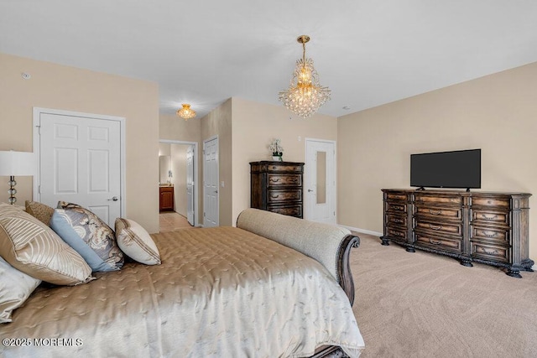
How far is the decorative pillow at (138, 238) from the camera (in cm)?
151.1
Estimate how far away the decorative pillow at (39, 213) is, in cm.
161.7
